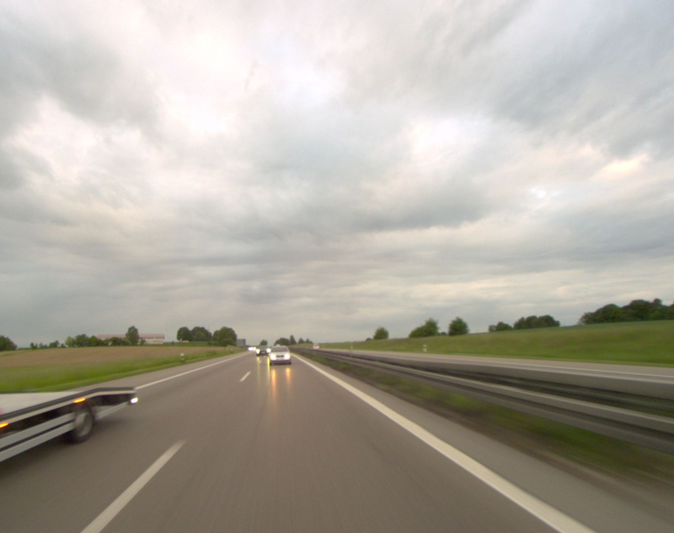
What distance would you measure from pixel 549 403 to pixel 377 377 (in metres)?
6.52

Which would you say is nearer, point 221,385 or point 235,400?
point 235,400

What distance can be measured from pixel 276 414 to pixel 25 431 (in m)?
5.78

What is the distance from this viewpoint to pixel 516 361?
3166 cm

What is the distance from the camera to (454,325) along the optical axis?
77218mm

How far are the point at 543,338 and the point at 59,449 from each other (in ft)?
147

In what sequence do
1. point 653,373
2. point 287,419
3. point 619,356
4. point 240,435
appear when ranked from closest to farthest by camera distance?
point 240,435 < point 287,419 < point 653,373 < point 619,356

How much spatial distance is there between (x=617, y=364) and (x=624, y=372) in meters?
4.68

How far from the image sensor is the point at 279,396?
12.8 meters

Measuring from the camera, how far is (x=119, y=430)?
7814 mm

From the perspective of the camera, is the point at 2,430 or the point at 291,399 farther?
the point at 291,399

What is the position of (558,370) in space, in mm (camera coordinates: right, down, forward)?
(11115, 5422, 22974)

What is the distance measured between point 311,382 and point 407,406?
24.0ft

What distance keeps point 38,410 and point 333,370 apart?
18366 millimetres

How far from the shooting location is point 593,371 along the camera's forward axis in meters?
21.9

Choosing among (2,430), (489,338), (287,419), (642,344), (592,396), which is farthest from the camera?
(489,338)

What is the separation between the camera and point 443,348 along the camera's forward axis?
190 feet

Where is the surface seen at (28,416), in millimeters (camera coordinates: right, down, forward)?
(-4283, 2011, 5185)

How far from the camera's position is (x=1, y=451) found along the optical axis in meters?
4.26

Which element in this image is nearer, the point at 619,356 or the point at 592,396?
the point at 592,396

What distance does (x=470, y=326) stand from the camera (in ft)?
253

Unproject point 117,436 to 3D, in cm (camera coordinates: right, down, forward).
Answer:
(-417, 315, 724)

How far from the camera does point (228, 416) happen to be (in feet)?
30.1
